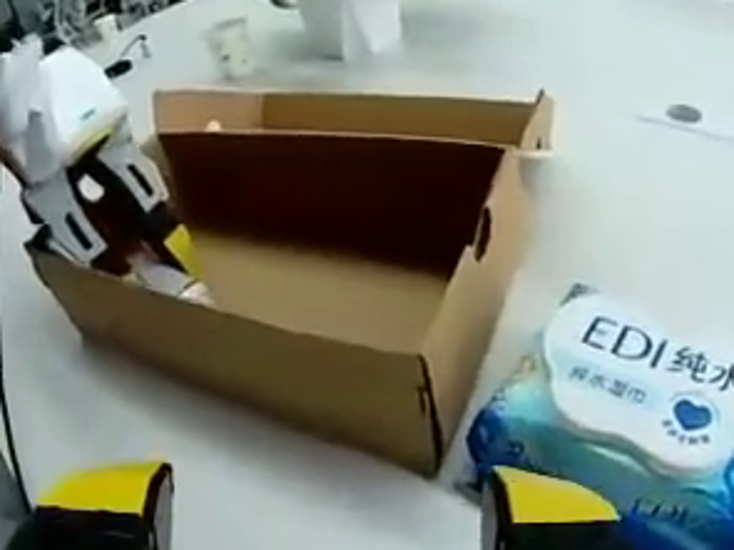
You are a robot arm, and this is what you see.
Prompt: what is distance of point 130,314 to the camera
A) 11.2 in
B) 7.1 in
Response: A) 11.2 in

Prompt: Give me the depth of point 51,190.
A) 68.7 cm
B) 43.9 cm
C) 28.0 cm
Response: C) 28.0 cm

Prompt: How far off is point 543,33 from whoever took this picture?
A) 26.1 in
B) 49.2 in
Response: A) 26.1 in

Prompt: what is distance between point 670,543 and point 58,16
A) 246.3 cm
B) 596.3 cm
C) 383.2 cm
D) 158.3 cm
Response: B) 596.3 cm

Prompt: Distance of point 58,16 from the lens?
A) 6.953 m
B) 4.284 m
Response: B) 4.284 m

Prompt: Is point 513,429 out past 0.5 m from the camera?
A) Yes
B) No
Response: B) No

